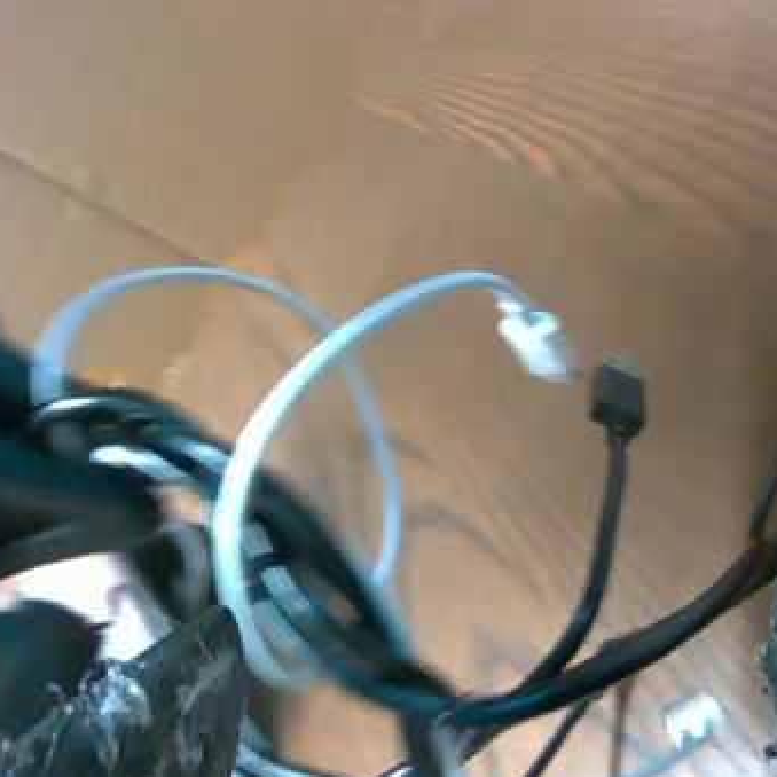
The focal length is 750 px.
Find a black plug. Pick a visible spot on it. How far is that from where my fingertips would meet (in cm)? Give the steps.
Where the fingertips would meet: pixel (484, 682), depth ≈ 9.5 cm
Black plug: pixel (617, 388), depth ≈ 19.8 cm
Forward = object depth − fingertip depth = 19.8 − 9.5 = 10.3 cm
Right of the fingertips ≈ 3.5 cm
Down from the fingertips ≈ -4.0 cm
Total distance = √(forward² + right² + down²) = √(10.3² + 3.5² + (-4.0)²) = 11.6 cm
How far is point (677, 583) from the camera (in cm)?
28.5
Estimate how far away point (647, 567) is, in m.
0.30
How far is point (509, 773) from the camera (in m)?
0.31
